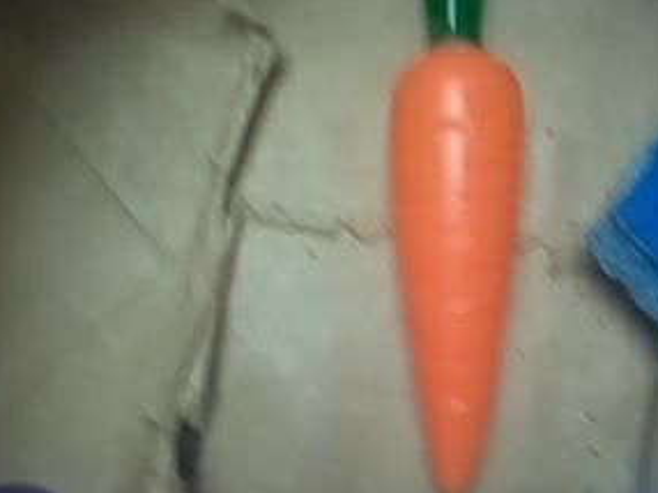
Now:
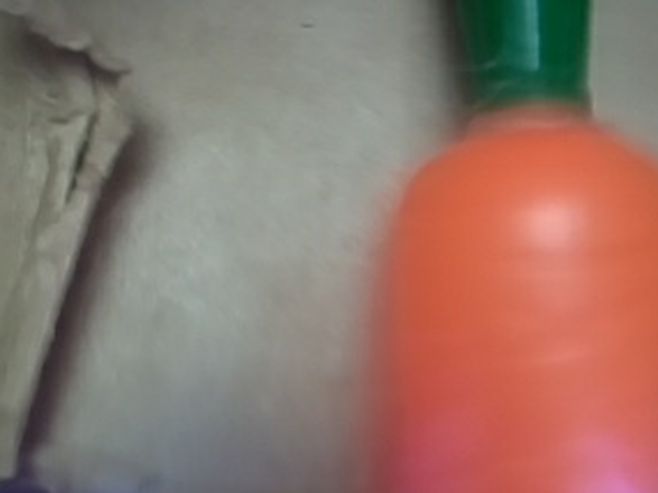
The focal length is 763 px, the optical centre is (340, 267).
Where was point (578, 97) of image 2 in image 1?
[476, 40]
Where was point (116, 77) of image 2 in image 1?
[270, 36]
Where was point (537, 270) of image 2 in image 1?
[439, 106]
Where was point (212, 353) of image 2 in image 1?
[311, 157]
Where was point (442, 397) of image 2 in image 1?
[402, 160]
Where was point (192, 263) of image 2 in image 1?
[302, 118]
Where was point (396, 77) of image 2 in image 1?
[400, 33]
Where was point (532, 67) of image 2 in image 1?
[450, 26]
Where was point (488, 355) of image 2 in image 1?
[420, 141]
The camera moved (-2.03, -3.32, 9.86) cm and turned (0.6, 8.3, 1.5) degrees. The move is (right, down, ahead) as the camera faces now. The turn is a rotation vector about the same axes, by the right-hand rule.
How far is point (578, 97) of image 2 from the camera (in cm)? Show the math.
Same point in image 1: (476, 40)
Lens distortion: small
With the camera's turn undone = (476, 40) rotated by (-0.6, -8.3, -1.5) degrees = (358, 50)
Disparity in x = 358 − 578 = -220 px
Pixels from centre = 358 − 340 = 18 px
Depth = (focal length × move right − pixels from centre × move ahead) ÷ disparity = (763 × (-2.03) − 18 × 9.86) ÷ (-220) = (-1548.89 − 177.48) ÷ (-220) = -1726.37 ÷ (-220) = 7.8 cm
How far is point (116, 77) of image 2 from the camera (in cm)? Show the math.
Same point in image 1: (270, 36)
Lens distortion: small
With the camera's turn undone = (270, 36) rotated by (-0.6, -8.3, -1.5) degrees = (151, 43)
Disparity in x = 151 − 116 = 35 px
Pixels from centre = 151 − 340 = -189 px
Depth = (focal length × move right − pixels from centre × move ahead) ÷ disparity = (763 × (-2.03) − (-189) × 9.86) ÷ 35 = (-1548.89 − (-1863.54)) ÷ 35 = 314.65 ÷ 35 = 9.0 cm
